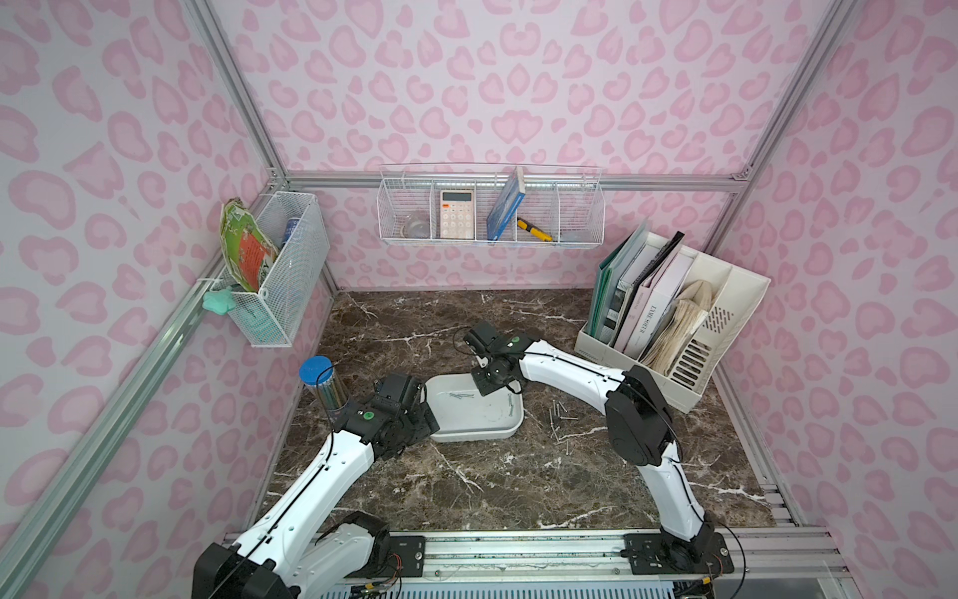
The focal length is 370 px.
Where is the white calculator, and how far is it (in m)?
(456, 206), 0.970 m
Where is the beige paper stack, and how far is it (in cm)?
(689, 310), 87.7 cm
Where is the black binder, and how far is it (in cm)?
(619, 308), 88.9 cm
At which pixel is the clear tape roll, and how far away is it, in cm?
(416, 227), 96.6 cm
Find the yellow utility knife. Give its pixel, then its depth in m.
(537, 231), 0.994 m
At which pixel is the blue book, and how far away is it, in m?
(509, 199), 0.895 m
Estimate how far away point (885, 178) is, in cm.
66.1
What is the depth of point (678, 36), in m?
0.76
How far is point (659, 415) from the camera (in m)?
0.57
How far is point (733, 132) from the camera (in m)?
0.90
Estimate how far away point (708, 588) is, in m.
0.72
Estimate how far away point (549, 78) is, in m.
0.82
